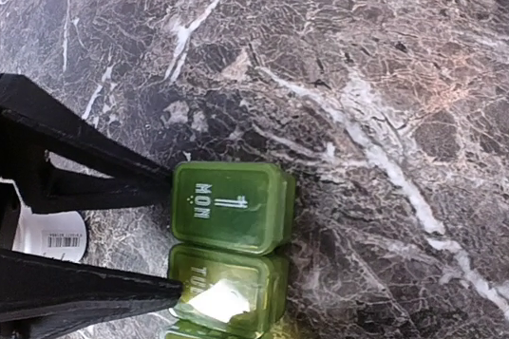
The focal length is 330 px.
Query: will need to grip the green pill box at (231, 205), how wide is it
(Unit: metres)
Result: 0.028 metres
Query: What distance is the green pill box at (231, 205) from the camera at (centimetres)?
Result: 10.2 centimetres
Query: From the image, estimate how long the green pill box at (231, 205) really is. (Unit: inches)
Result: 1.6 inches
